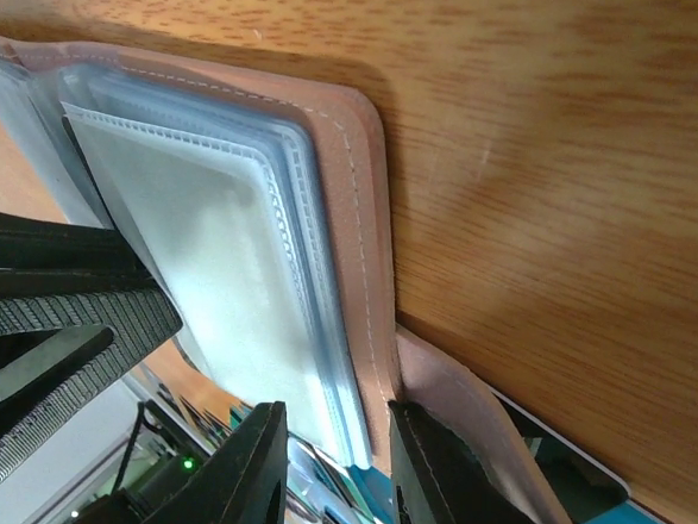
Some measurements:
Find the depth of the spot at 208,498. No need to be exact.
=> The distance between the camera and the spot at 208,498 comes out to 2 in.
Which sits closer to the camera, the spot at 379,387 or the spot at 460,103, in this frame?
=> Between the spot at 460,103 and the spot at 379,387, the nearer to the camera turns out to be the spot at 460,103.
Depth to the spot at 197,395, please. No need to be exact.
=> From the look of it, the spot at 197,395 is 11 in from the camera.
Tell me the distance from the viewpoint to the spot at 12,512. No need to be exact.
=> Measured from the camera, the spot at 12,512 is 27 in away.
Distance of the spot at 388,276 from the lens? No need to be exact.
=> From the lens, the spot at 388,276 is about 3 in away.
